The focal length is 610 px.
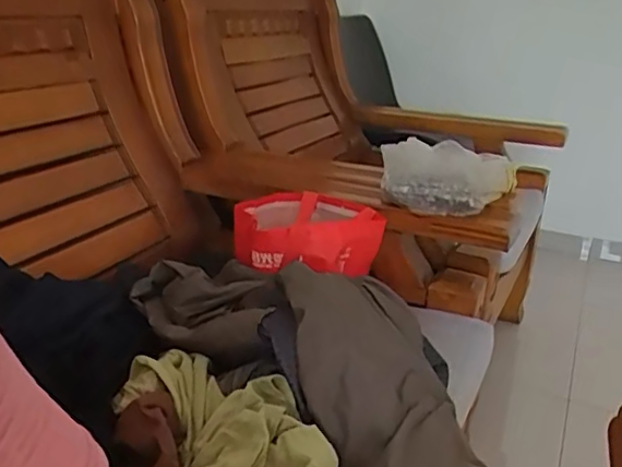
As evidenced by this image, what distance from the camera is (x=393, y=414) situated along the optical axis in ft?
1.808

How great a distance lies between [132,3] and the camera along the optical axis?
1093 millimetres

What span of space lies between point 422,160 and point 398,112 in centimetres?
60.6

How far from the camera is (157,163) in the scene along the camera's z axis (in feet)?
3.673

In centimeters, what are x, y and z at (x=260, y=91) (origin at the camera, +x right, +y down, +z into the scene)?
(-11.9, -33.5, 143.6)

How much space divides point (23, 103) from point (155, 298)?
0.359m

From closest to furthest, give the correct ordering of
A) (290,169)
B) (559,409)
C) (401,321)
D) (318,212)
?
(401,321)
(318,212)
(290,169)
(559,409)

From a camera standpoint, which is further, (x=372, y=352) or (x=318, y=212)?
(x=318, y=212)

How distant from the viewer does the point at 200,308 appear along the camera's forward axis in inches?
30.92

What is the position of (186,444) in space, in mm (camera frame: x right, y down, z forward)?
(-124, 209, 604)

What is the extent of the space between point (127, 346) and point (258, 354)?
0.192 metres

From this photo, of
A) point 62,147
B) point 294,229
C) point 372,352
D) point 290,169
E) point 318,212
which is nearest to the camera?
point 372,352

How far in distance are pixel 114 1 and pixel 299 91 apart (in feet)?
2.120

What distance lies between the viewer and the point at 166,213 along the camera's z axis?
1.097 meters

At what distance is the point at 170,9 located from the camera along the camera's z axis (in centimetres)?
124.1

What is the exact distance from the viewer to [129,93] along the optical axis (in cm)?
111.7

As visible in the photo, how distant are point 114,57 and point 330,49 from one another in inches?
37.13

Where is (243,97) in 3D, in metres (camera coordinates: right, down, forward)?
(-0.155, -0.314, 1.412)

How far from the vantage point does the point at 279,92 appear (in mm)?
1517

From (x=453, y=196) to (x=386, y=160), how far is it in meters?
0.218

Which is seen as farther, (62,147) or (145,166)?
(145,166)

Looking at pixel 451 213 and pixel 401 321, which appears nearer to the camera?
pixel 401 321

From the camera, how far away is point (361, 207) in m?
0.987
